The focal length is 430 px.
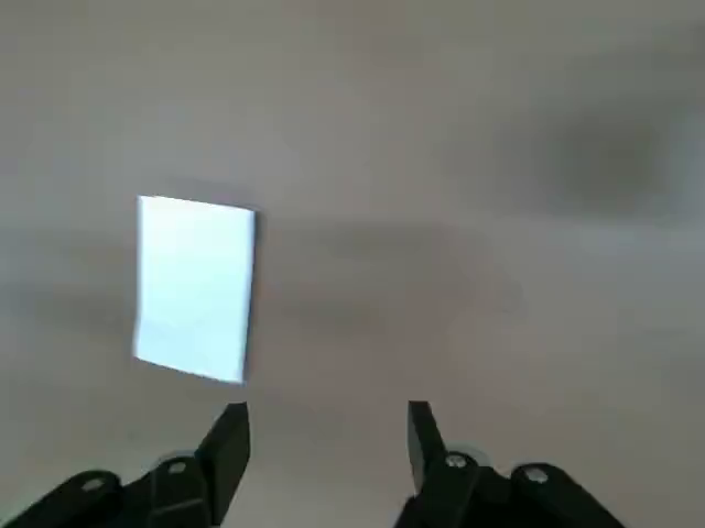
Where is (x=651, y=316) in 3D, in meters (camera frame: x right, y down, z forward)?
(0.277, 0.047, 0.393)

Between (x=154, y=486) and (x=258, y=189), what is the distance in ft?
1.39

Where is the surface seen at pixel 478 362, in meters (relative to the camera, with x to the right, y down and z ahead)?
(0.130, 0.101, 0.443)

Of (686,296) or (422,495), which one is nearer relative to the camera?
(422,495)

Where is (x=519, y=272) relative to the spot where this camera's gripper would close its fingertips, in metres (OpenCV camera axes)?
(0.172, -0.048, 0.266)

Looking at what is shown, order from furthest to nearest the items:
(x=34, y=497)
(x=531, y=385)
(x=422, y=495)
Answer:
(x=34, y=497), (x=531, y=385), (x=422, y=495)

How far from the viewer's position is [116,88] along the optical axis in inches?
20.98

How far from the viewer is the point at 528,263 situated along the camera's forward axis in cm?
41.9

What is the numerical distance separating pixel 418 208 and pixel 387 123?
9.4cm

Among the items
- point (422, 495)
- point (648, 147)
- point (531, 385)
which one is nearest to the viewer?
point (422, 495)

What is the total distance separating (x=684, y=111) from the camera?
367 millimetres

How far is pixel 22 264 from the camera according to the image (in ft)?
2.01

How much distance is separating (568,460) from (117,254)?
0.59 meters

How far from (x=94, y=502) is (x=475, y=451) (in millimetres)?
432

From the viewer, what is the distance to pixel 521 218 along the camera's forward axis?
415mm

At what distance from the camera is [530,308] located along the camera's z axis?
16.64 inches

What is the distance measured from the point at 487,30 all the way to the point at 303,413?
0.46 metres

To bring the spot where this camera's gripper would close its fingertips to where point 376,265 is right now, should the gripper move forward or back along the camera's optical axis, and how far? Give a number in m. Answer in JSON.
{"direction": "forward", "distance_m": 0.307}

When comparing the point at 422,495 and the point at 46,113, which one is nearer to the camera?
the point at 422,495

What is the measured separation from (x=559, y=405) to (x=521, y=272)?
14.0 centimetres

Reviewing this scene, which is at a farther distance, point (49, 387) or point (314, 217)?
point (49, 387)

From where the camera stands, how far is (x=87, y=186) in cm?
56.2

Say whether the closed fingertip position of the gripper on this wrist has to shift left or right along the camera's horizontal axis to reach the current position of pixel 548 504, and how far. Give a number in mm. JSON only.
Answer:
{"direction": "right", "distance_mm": 49}

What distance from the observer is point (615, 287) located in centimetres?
39.9

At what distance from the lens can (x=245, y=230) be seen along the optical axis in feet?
1.64

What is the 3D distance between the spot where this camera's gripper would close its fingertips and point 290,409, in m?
0.38

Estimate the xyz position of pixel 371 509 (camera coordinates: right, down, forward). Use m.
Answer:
(0.021, 0.284, 0.493)
